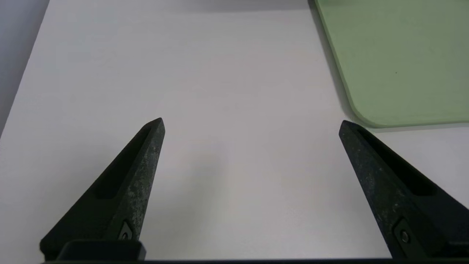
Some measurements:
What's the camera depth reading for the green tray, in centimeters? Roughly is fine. 33 centimetres
